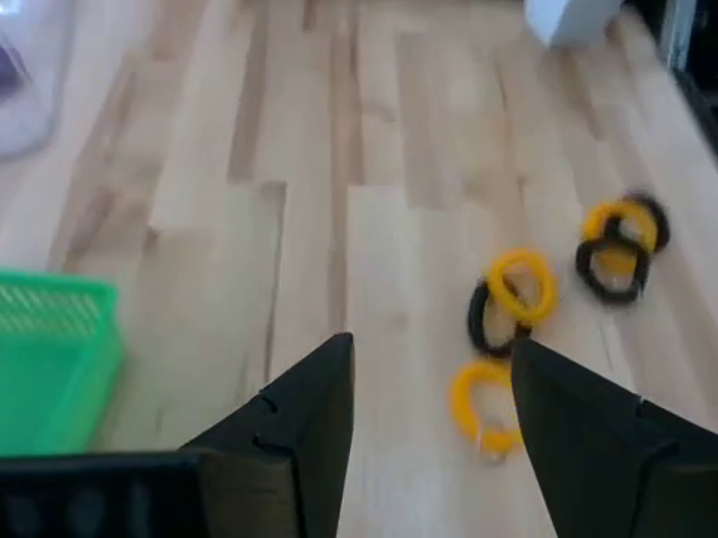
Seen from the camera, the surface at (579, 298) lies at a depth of 12.5 inches.
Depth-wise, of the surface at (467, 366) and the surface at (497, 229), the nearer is the surface at (467, 366).
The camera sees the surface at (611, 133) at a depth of 15.9 inches.
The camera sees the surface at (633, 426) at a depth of 2.5 inches.
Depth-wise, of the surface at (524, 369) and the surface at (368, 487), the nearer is the surface at (524, 369).
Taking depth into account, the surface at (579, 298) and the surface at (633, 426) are 10.9 inches apart.
